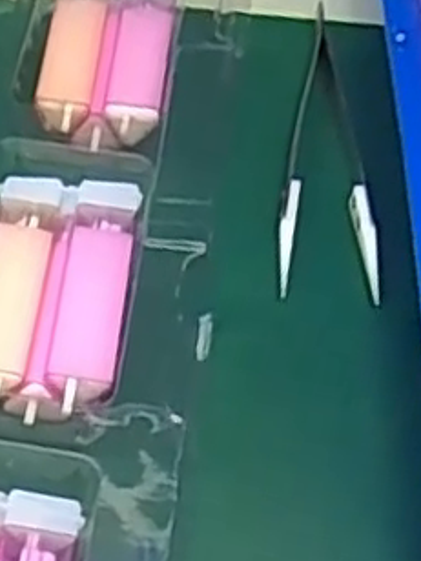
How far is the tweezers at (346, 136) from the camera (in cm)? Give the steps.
Edges: (318, 4), (377, 306)
Physical size across the line of sight ≈ 9.6 cm
Apparent size = √((377 − 318)² + (306 − 4)²) = 308 px
Focal length ≈ 1090 px
Depth = focal length × physical size / apparent size = 1090 × 9.6 / 308 = 34.0 cm
